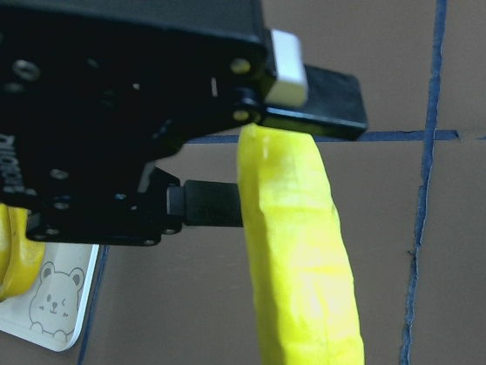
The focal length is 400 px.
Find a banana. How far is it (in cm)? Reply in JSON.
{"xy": [308, 327], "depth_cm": 12.7}
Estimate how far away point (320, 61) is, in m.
0.444
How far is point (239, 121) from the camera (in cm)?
11.1
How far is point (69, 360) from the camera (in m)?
0.529
